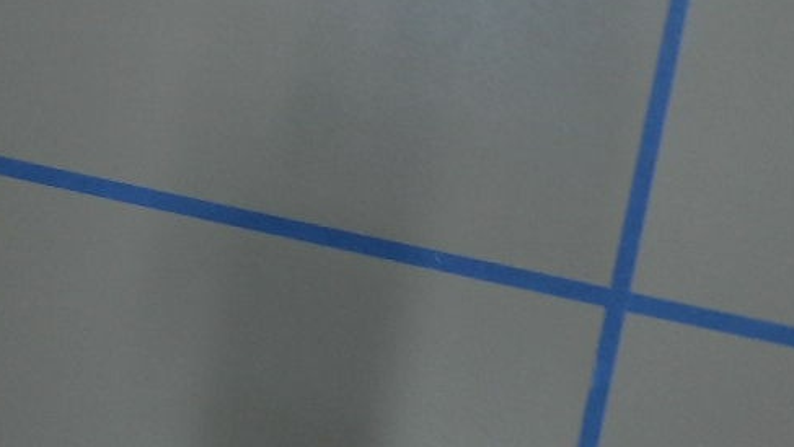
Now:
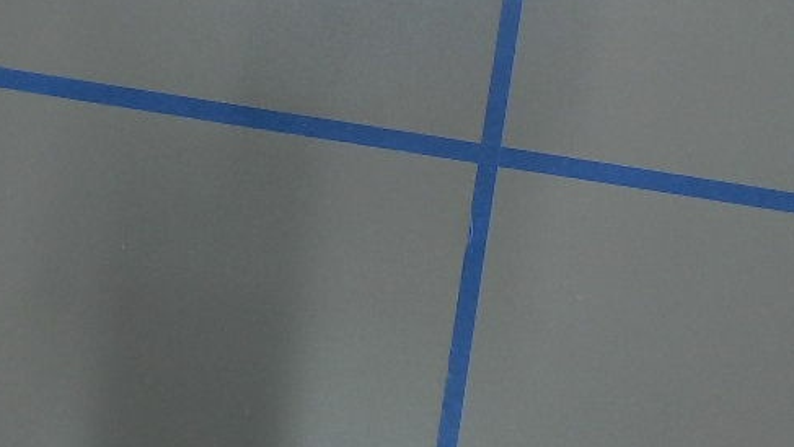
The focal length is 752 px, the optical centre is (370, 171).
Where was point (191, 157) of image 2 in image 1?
[326, 285]
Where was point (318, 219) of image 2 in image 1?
[446, 353]
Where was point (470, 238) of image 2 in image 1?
[595, 382]
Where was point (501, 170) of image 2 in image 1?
[630, 314]
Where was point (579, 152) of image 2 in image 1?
[709, 301]
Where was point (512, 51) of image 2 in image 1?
[644, 197]
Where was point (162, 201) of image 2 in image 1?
[297, 326]
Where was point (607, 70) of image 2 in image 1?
[740, 221]
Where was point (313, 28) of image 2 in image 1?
[449, 166]
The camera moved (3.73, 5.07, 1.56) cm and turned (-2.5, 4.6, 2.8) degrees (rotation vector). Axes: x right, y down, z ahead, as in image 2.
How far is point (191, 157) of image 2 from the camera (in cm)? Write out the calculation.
Match in image 1: (326, 285)
Lens distortion: small
With the camera's turn undone = (326, 285) rotated by (2.5, -4.6, -2.8) degrees = (270, 256)
Disparity in y = 256 − 157 = 99 px
Pixels from centre = 256 − 171 = 85 px
Depth = (focal length × move down − pixels from centre × move ahead) ÷ disparity = (752 × 5.07 − 85 × 1.56) ÷ 99 = (3812.64 − 132.6) ÷ 99 = 3680.04 ÷ 99 = 37.2 cm
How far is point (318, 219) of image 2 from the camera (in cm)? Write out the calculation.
Match in image 1: (446, 353)
Lens distortion: small
With the camera's turn undone = (446, 353) rotated by (2.5, -4.6, -2.8) degrees = (393, 315)
Disparity in y = 315 − 219 = 96 px
Pixels from centre = 315 − 171 = 144 px
Depth = (focal length × move down − pixels from centre × move ahead) ÷ disparity = (752 × 5.07 − 144 × 1.56) ÷ 96 = (3812.64 − 224.64) ÷ 96 = 3588 ÷ 96 = 37.4 cm
